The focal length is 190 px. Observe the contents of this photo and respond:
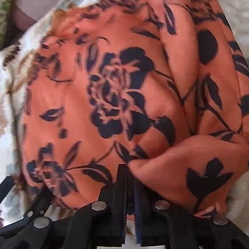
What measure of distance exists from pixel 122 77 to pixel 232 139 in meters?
0.079

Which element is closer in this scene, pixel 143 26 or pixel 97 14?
pixel 143 26

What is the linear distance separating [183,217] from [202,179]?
2.5 cm

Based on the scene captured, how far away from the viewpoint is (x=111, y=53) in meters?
0.134

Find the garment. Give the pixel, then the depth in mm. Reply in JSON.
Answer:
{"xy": [124, 75], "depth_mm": 121}

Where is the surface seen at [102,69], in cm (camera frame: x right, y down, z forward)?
(-1.8, -4.4, 14.5)

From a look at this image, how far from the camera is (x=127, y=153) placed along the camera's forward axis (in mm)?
124

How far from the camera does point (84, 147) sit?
14.9 cm

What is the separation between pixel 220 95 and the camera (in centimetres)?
9.8

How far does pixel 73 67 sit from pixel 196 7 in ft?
0.429

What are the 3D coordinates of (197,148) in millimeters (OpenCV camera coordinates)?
(36, 12, 86)

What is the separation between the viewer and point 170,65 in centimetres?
11.1

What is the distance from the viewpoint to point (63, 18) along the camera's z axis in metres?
0.229

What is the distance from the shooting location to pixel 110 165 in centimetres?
13.3

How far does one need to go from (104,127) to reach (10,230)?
14.8 cm

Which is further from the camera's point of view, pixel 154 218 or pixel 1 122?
pixel 1 122

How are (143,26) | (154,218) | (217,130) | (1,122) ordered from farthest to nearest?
(1,122) > (143,26) > (217,130) > (154,218)

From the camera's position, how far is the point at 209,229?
63mm
